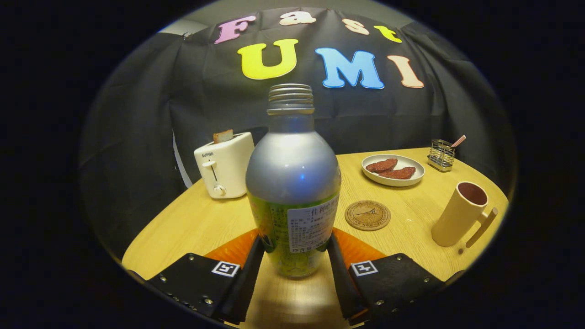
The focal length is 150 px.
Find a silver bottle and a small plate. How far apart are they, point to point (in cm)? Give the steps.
Silver bottle: at (293, 175), depth ≈ 7.3 cm
Small plate: at (405, 161), depth ≈ 41.0 cm
Gap in the image plane ≈ 36.8 cm
Depth gap = 41.0 - 7.3 = 33.7 cm
Distance = sqrt(gap in the image plane^2 + depth gap^2) = sqrt(36.8^2 + 33.7^2) = 49.9 cm
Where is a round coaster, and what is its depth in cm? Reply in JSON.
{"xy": [366, 211], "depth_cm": 25.2}
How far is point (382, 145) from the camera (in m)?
0.678
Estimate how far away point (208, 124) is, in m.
0.630
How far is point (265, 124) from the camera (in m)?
0.639
